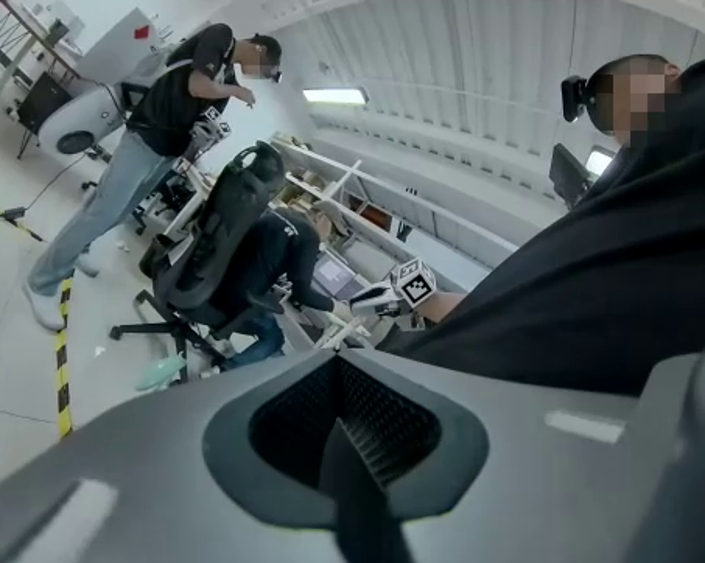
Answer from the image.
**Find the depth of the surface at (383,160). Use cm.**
313.3 centimeters

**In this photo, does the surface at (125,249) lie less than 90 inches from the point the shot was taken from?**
yes

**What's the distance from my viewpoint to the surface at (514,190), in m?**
2.314 meters

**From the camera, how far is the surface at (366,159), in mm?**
3407 millimeters

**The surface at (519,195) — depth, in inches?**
89.8 inches

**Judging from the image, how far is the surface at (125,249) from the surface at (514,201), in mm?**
3727 millimeters

